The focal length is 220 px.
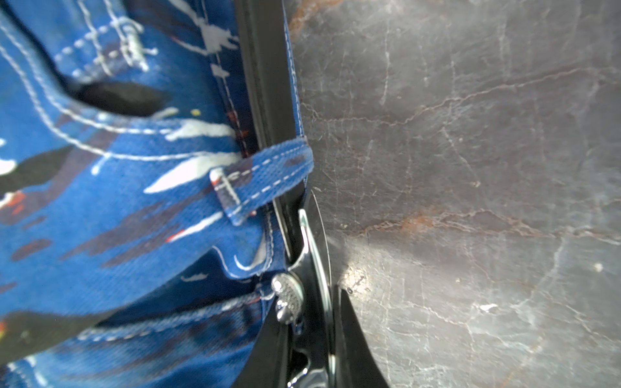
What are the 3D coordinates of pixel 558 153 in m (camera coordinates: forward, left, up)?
(0.095, -0.110, 0.015)

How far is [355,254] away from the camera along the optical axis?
12.6 cm

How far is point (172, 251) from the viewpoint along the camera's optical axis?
0.191 feet

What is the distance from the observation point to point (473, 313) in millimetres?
117

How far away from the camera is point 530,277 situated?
0.11 metres

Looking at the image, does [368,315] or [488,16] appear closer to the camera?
[488,16]

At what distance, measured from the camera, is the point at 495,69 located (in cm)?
9.5

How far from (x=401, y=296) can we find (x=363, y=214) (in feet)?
0.17

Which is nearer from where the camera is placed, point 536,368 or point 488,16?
point 488,16

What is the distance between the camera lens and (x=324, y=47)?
10.9 cm

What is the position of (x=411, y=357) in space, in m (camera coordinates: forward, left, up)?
(0.131, -0.063, -0.094)

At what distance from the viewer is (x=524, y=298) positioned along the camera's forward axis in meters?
0.11

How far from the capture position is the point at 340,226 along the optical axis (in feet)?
0.41

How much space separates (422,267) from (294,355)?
0.08m

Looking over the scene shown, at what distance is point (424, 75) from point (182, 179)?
10.9 cm

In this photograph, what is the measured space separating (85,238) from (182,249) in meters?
0.02

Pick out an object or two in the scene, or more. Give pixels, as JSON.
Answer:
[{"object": "silver button", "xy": [287, 296]}]

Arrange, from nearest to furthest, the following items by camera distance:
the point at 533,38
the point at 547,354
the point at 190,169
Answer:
1. the point at 190,169
2. the point at 533,38
3. the point at 547,354
